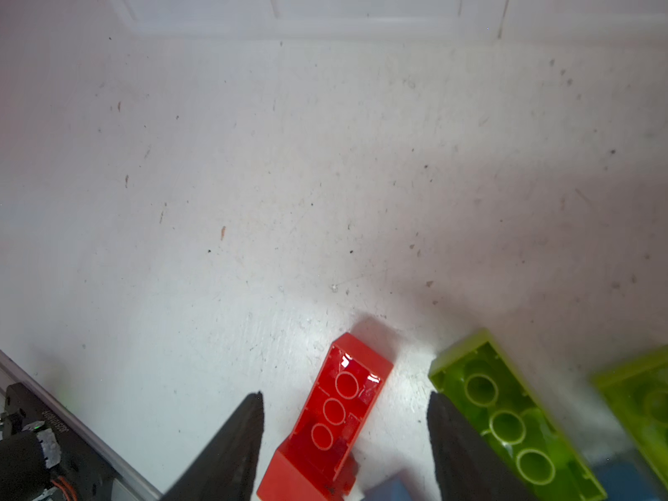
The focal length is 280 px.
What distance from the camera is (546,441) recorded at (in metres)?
0.110

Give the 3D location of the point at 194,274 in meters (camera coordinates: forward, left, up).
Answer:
(0.221, 0.107, -0.017)

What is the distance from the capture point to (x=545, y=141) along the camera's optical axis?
0.124m

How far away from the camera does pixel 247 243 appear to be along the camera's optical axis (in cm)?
19.8

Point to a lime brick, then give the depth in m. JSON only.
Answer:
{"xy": [503, 416], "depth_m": 0.116}

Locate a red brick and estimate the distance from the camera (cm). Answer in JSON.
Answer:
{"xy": [325, 433], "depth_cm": 15.0}

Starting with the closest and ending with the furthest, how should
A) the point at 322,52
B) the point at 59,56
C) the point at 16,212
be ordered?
the point at 322,52 < the point at 59,56 < the point at 16,212

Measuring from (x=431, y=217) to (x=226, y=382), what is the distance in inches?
7.05

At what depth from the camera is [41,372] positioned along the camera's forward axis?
0.328 metres

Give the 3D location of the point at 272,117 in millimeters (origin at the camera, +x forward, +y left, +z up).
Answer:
(187, 40, 83)

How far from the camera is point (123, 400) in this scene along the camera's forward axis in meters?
0.262

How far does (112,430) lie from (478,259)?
0.345 metres

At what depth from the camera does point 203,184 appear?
8.44 inches

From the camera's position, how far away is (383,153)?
15.6 centimetres

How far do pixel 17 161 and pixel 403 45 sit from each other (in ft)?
1.508

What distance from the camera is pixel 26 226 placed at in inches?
13.32

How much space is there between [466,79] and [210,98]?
6.91 inches

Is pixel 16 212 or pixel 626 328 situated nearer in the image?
pixel 626 328

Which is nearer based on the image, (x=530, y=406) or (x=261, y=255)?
(x=530, y=406)
